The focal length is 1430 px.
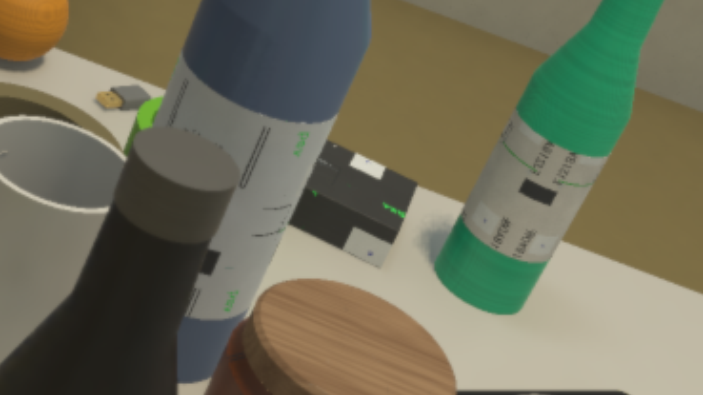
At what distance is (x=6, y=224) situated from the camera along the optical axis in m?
0.573

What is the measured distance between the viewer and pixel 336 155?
892 millimetres

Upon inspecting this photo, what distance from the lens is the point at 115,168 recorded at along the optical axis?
24.60 inches

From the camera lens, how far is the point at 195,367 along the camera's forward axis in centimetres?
68.0

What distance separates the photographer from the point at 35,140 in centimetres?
62.5
